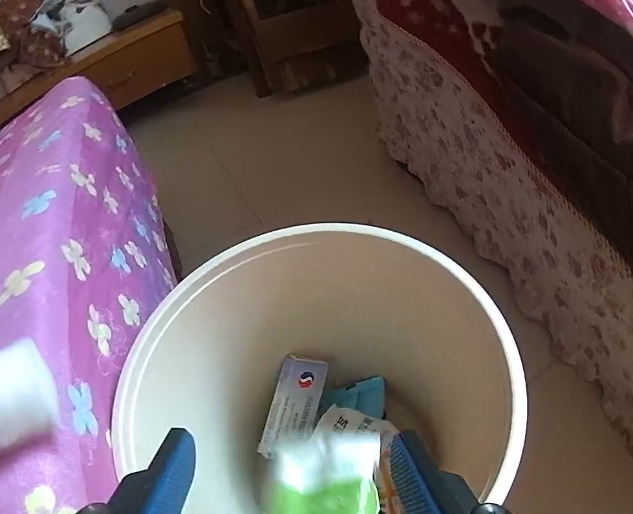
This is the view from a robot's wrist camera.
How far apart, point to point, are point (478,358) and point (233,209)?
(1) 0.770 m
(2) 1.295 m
1

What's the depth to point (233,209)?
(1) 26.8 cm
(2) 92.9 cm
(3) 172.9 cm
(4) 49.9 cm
2

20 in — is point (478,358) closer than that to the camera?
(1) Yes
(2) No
1

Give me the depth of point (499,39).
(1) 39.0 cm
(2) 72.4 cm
1

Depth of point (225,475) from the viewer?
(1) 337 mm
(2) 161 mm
1

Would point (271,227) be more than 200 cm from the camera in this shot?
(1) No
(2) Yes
1

